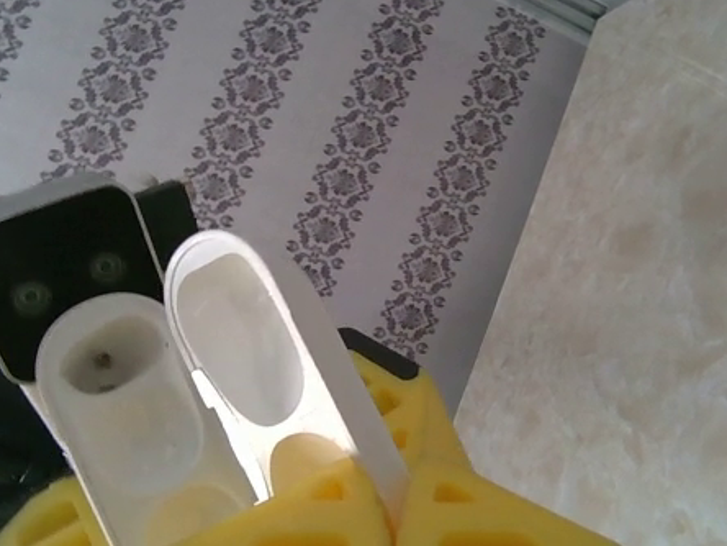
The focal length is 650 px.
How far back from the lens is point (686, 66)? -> Estimated at 511 mm.
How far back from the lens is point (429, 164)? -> Estimated at 772 mm.
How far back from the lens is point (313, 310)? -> Estimated at 90 mm.
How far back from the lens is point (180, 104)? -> Estimated at 719 mm.
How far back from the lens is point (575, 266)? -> Estimated at 575 mm.
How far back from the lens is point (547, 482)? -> Estimated at 500 mm.
